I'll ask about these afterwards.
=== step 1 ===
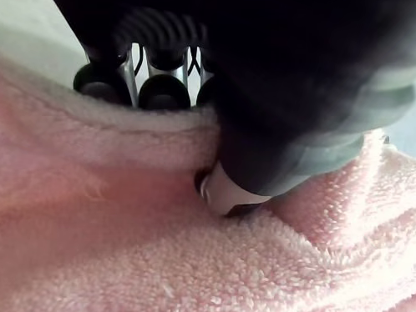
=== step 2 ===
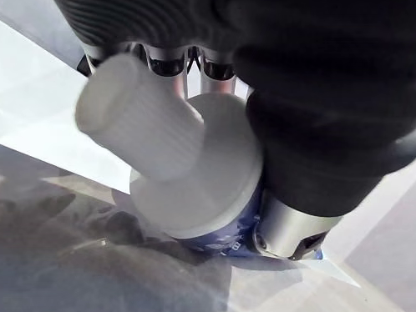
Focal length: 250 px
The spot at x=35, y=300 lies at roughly 125mm from the camera.
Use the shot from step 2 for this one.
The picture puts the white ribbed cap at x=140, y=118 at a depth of 69mm.
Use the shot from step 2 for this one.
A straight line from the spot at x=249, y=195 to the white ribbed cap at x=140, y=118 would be 37mm long.
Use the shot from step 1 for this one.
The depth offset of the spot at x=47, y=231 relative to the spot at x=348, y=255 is 33mm.
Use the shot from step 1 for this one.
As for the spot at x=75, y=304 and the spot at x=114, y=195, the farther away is the spot at x=114, y=195.
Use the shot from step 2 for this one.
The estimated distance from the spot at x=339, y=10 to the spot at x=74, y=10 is 62mm.
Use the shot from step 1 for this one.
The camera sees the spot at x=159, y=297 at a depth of 84mm.
